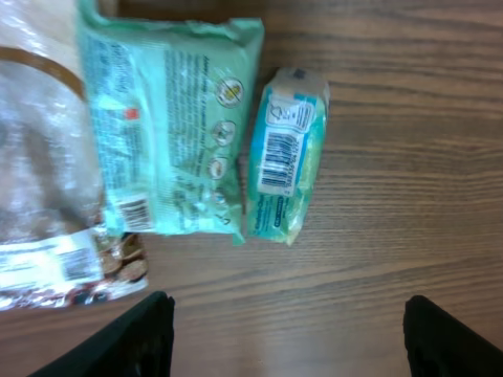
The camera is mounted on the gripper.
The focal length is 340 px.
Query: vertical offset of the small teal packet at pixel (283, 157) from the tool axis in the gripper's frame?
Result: up: 23 mm
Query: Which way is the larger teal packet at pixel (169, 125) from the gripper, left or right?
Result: left
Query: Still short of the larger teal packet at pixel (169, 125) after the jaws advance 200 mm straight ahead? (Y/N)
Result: N
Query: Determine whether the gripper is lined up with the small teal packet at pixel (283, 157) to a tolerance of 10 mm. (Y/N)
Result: N
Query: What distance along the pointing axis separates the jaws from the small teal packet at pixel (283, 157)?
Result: approximately 64 mm
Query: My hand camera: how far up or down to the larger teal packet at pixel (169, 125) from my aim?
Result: up: 33 mm
